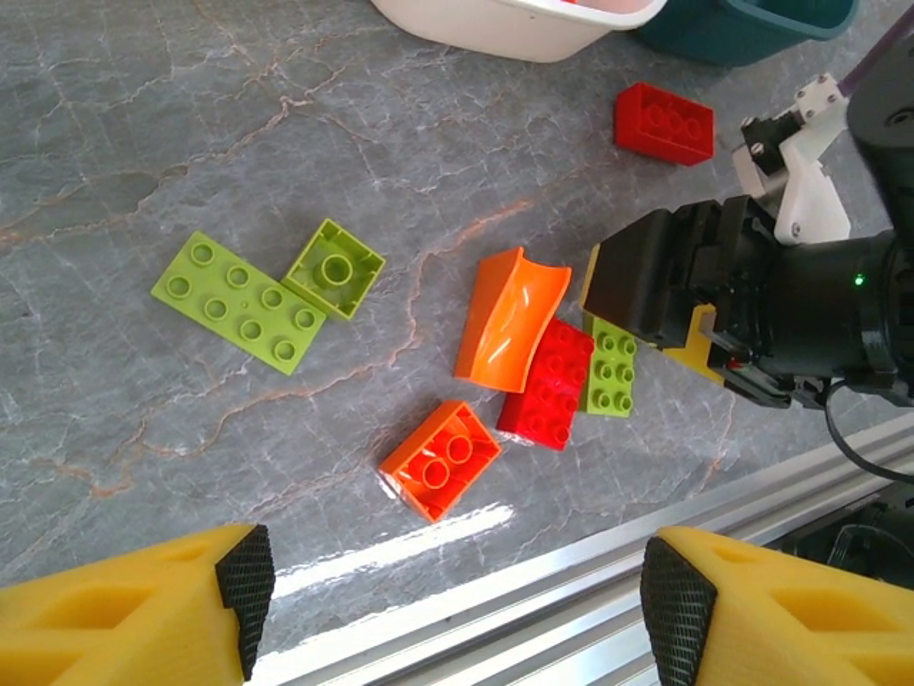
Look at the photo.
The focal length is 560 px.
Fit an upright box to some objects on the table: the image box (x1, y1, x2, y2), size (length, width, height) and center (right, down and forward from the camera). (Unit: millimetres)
1. green toy brick: [281, 219, 386, 320], [35, 32, 22], [-56, -30, 247] mm
2. orange toy brick: [380, 400, 501, 523], [50, 37, 24], [-10, 53, 265] mm

